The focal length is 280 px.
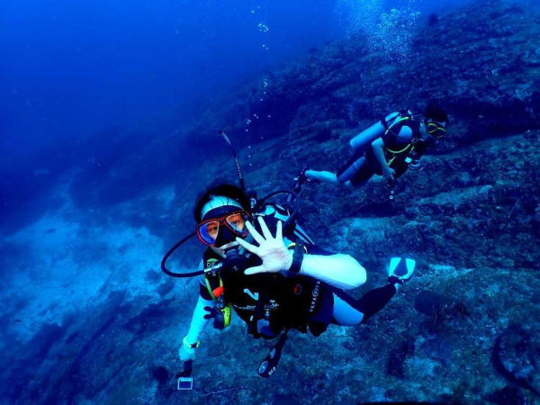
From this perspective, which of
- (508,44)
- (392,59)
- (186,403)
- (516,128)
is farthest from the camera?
(392,59)

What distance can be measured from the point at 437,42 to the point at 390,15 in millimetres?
27807

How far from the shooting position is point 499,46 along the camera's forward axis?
10734 mm

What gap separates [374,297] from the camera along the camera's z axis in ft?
14.9

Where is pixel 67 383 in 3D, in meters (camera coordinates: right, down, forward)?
(-7.37, 6.58, 10.05)

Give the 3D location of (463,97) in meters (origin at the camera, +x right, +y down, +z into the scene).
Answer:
(6.18, -3.36, 8.87)

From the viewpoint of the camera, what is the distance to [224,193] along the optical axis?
112 inches

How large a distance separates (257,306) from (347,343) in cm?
485

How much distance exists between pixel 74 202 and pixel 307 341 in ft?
85.4

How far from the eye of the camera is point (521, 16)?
13.6 metres

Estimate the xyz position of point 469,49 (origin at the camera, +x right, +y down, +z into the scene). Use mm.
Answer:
(8035, -6185, 11164)

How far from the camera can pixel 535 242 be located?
239 inches

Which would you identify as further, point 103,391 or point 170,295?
point 170,295

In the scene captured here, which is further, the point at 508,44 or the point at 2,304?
the point at 2,304

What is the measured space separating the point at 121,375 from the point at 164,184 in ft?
52.7

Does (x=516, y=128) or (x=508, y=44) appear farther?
(x=508, y=44)

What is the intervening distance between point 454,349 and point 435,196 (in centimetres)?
393

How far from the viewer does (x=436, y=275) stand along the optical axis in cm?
665

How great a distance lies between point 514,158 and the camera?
23.3 feet

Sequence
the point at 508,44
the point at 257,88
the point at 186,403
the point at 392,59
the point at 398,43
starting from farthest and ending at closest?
the point at 257,88 > the point at 398,43 > the point at 392,59 > the point at 508,44 > the point at 186,403

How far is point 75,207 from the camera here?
24125 millimetres

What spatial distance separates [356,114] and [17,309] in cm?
2298

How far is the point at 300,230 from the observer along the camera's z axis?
344 cm
